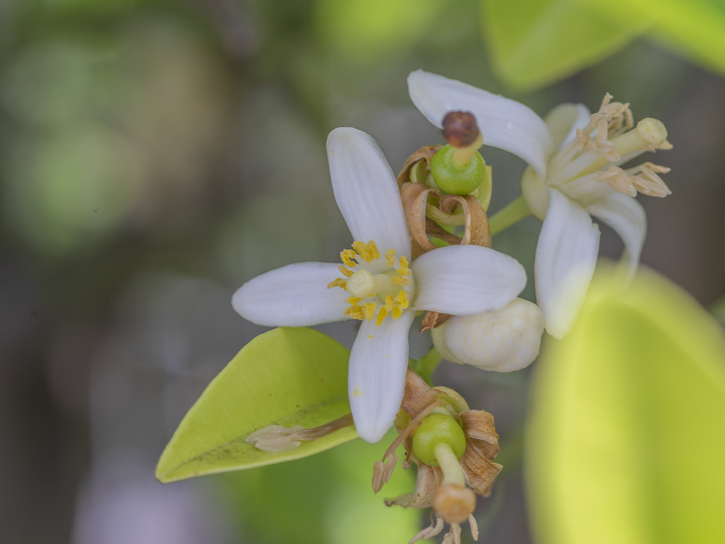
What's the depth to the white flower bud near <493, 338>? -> 70 mm.
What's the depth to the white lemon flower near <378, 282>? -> 80 mm.
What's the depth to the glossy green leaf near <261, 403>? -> 74 mm.
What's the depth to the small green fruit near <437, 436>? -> 69 mm.
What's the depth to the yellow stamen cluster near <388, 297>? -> 78 mm.
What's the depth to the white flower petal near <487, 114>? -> 80 mm.
